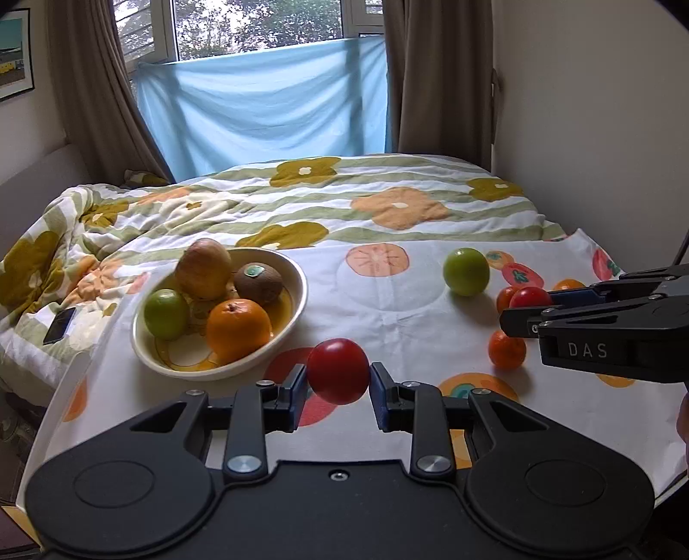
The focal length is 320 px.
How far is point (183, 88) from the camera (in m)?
1.224
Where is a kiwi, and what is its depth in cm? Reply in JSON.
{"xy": [257, 281], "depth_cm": 32.2}
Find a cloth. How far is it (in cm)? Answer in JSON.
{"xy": [439, 43], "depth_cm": 102.7}
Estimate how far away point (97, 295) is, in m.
0.720
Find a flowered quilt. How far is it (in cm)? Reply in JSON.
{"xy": [94, 246], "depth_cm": 84.9}
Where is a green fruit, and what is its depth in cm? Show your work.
Position in the image: (465, 271)
Edges: (466, 247), (466, 296)
Size in the image = 296 - 247 = 49 px
True size: about 5.3 cm
Distance from the camera = focal length * true size / size in the image = 320 * 5.3 / 49 = 34.6 cm
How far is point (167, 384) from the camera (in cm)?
27.3
